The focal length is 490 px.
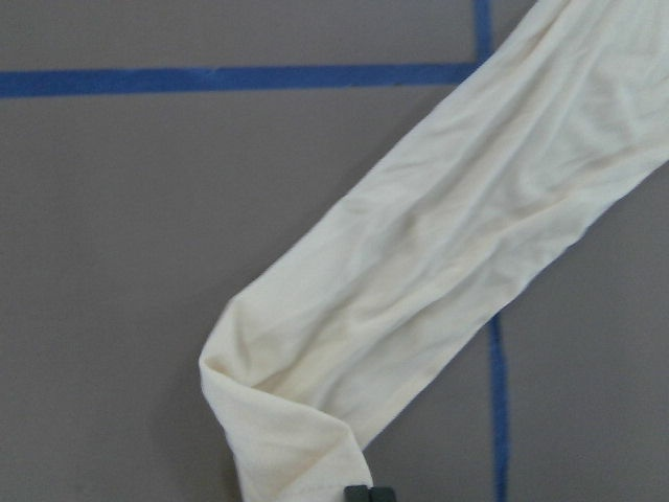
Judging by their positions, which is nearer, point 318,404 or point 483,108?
point 318,404

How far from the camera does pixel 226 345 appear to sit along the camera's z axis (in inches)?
8.40

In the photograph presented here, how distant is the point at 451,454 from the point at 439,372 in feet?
0.149

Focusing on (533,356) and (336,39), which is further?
(533,356)

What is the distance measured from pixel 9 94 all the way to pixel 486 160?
0.223m

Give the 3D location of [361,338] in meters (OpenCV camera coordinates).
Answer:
(0.012, 0.040, 0.230)

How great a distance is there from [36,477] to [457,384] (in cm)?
20.6

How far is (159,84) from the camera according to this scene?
224 mm

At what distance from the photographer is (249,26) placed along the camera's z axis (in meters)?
0.234

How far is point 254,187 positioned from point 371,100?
0.252 ft

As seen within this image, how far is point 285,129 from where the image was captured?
241 millimetres

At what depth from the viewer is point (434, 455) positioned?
259 mm

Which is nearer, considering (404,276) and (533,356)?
(404,276)

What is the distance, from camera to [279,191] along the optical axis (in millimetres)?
241

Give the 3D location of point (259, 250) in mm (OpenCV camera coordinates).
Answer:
(-37, -2, 240)

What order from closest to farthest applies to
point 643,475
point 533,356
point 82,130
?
point 82,130, point 533,356, point 643,475

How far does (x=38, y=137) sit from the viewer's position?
0.210 m

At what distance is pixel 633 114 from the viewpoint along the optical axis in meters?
0.275

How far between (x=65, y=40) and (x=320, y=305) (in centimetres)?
16.5

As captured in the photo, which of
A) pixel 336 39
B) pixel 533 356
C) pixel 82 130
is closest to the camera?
pixel 82 130

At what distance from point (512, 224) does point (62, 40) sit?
23.4 cm

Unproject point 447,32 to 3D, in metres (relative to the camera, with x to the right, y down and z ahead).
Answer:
(0.062, -0.121, 0.267)

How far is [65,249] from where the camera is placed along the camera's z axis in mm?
215
